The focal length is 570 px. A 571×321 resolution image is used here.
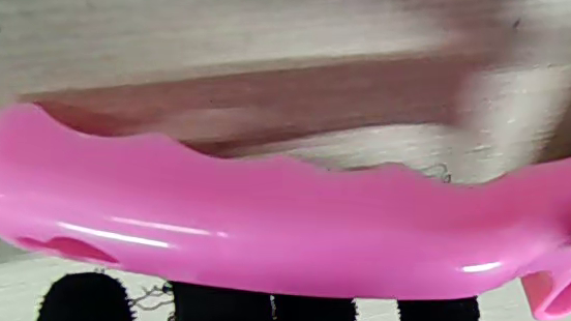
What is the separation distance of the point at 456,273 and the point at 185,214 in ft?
0.15

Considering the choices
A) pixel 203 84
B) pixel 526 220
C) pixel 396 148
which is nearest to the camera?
pixel 526 220

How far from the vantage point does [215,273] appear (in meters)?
0.10

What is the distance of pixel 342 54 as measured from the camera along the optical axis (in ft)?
0.36

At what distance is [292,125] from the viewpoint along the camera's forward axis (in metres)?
0.12

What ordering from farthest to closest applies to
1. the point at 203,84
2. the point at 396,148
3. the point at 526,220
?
the point at 396,148 > the point at 203,84 > the point at 526,220

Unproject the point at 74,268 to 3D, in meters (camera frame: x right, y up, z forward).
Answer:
(-0.052, -0.028, 0.153)

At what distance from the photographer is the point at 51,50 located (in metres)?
0.10

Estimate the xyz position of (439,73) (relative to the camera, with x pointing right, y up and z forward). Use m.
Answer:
(0.032, 0.018, 0.117)

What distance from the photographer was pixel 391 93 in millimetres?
120

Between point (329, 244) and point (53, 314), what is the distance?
0.06 meters

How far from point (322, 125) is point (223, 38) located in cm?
3.1

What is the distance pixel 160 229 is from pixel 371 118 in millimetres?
55

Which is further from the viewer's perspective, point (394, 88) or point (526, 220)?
point (394, 88)

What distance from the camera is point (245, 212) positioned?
9.1 centimetres

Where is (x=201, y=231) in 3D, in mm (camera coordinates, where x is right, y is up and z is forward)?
(-13, -11, 91)

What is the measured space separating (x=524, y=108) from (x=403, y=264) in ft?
0.20

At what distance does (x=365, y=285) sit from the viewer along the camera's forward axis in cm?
9.5

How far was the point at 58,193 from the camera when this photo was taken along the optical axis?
0.303 ft

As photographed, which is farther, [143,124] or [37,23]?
[143,124]

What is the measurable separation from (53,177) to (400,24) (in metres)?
0.06

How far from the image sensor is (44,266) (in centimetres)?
15.1
